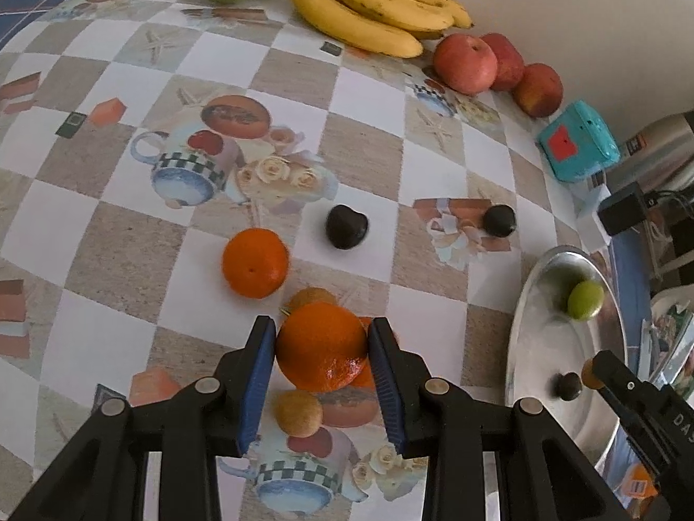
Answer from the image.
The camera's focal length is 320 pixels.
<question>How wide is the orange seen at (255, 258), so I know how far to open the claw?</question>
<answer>About 35 millimetres across.</answer>
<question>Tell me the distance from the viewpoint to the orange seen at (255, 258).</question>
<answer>I'd say 159 millimetres.</answer>
